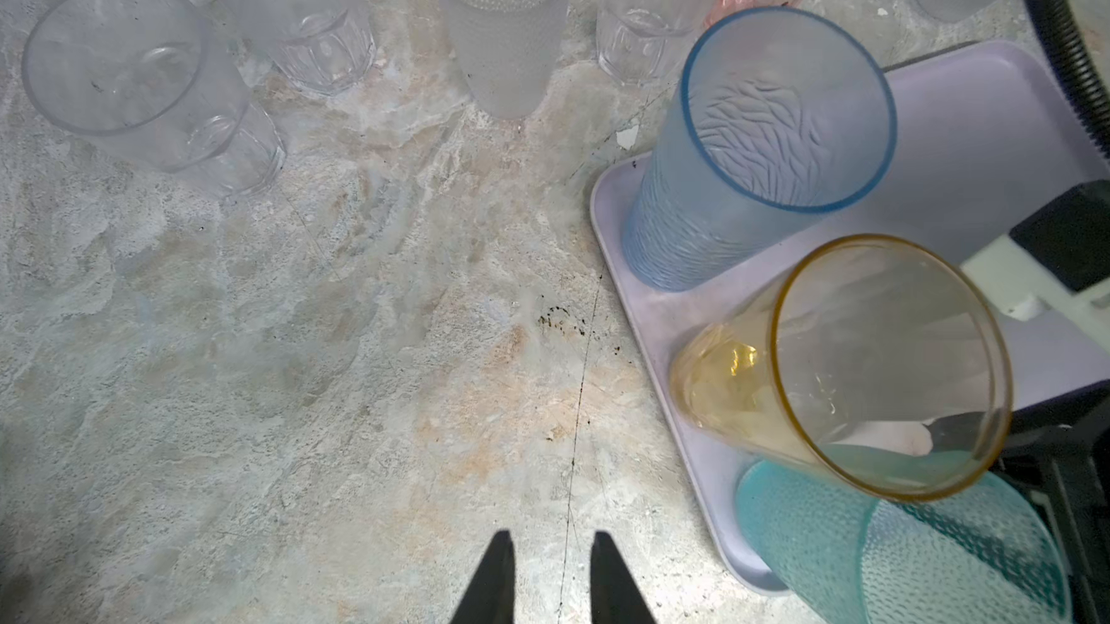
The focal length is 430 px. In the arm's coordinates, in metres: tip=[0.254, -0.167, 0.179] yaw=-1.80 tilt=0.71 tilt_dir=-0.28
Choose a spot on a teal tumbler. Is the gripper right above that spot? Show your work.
Teal tumbler: at (936, 582)
Spot straight below the gripper: (534, 468)
Error right in the image ≈ 0.141 m
Error up in the image ≈ -0.026 m
Image right, in the arm's axes = (cos(yaw), sin(yaw)) = (cos(-1.80), sin(-1.80)) = (-0.227, -0.974)
Image up, in the arm's axes = (-sin(yaw), cos(yaw)) = (0.974, -0.227)
Move = error right × image right + error up × image up = 0.141 × (-0.227, -0.974) + (-0.026) × (0.974, -0.227) = (-0.057, -0.131) m
Target = tip + move = (0.254, -0.167) + (-0.057, -0.131) = (0.197, -0.298) m
Distance to move = √((-0.057)² + (-0.131)²) = 0.143 m
Lined up (within 0.02 m)? 0.143 ≥ 0.02, so no
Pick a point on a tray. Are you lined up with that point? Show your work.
Tray: at (995, 148)
Spot straight below the gripper: (534, 468)
Error right in the image ≈ 0.353 m
Error up in the image ≈ 0.214 m
Image right, in the arm's axes = (cos(yaw), sin(yaw)) = (cos(-1.80), sin(-1.80)) = (-0.227, -0.974)
Image up, in the arm's axes = (-sin(yaw), cos(yaw)) = (0.974, -0.227)
Move = error right × image right + error up × image up = 0.353 × (-0.227, -0.974) + 0.214 × (0.974, -0.227) = (0.128, -0.392) m
Target = tip + move = (0.254, -0.167) + (0.128, -0.392) = (0.382, -0.559) m
Distance to move = √(0.128² + (-0.392)²) = 0.412 m
Lined up (within 0.02 m)? 0.412 ≥ 0.02, so no
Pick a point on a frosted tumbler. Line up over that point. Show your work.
Frosted tumbler: at (128, 69)
Spot straight below the gripper: (534, 468)
Error right in the image ≈ -0.237 m
Error up in the image ≈ 0.213 m
Image right, in the arm's axes = (cos(yaw), sin(yaw)) = (cos(-1.80), sin(-1.80)) = (-0.227, -0.974)
Image up, in the arm's axes = (-sin(yaw), cos(yaw)) = (0.974, -0.227)
Move = error right × image right + error up × image up = -0.237 × (-0.227, -0.974) + 0.213 × (0.974, -0.227) = (0.261, 0.182) m
Target = tip + move = (0.254, -0.167) + (0.261, 0.182) = (0.515, 0.015) m
Distance to move = √(0.261² + 0.182²) = 0.318 m
Already lined up (within 0.02 m)? 0.318 ≥ 0.02, so no
